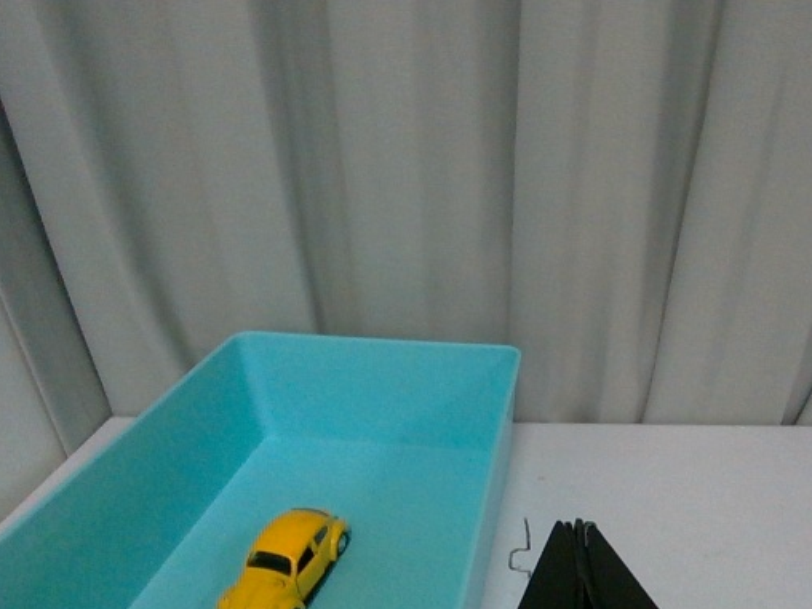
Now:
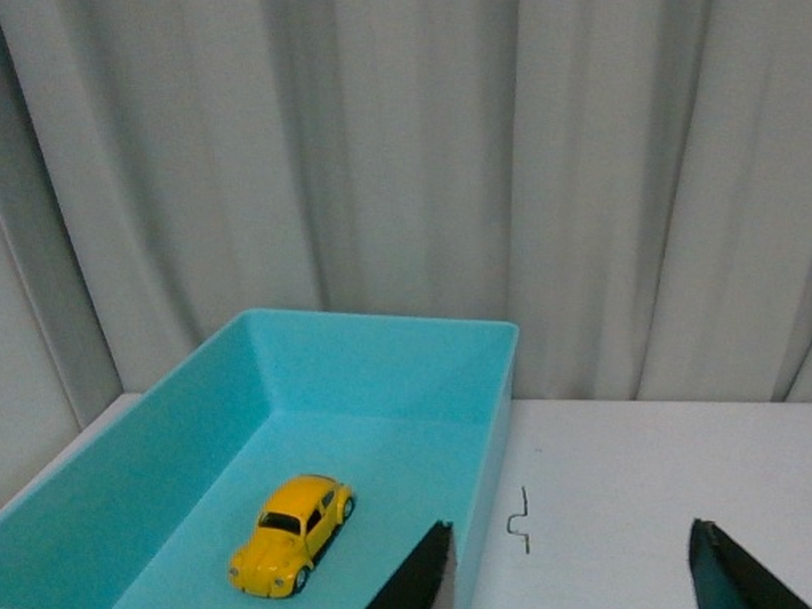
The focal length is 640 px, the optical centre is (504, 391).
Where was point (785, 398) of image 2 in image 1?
[796, 421]
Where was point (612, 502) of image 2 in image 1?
[620, 535]
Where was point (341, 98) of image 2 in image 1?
[335, 114]
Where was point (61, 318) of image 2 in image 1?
[45, 342]
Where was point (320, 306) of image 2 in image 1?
[314, 326]
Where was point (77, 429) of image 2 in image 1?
[62, 456]
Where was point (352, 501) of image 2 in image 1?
[347, 535]
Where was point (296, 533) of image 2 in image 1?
[286, 573]
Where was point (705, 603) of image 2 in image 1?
on the gripper
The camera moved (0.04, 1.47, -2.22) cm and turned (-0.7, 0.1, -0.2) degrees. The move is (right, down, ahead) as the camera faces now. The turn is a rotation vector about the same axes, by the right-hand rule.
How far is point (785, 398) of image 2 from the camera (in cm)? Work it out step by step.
In image 1: (796, 421)
Lens distortion: small
Corrected for the turn = (796, 421) rotated by (0.7, -0.1, 0.2) degrees = (794, 414)
Parallax in y = 414 - 398 = 16 px
Pixels from centre = 414 - 391 = 23 px
Depth = (focal length · move down - pixels from centre · move ahead) / parallax = (640 · 1.47 - 23 · (-2.22)) / 16 = (940.8 - (-51.06)) / 16 = 991.86 / 16 = 62.0 cm
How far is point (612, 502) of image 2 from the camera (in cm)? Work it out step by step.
In image 1: (620, 535)
Lens distortion: small
Corrected for the turn = (620, 535) rotated by (0.7, -0.1, 0.2) degrees = (618, 527)
Parallax in y = 527 - 502 = 25 px
Pixels from centre = 527 - 391 = 136 px
Depth = (focal length · move down - pixels from centre · move ahead) / parallax = (640 · 1.47 - 136 · (-2.22)) / 25 = (940.8 - (-301.92)) / 25 = 1242.72 / 25 = 49.7 cm
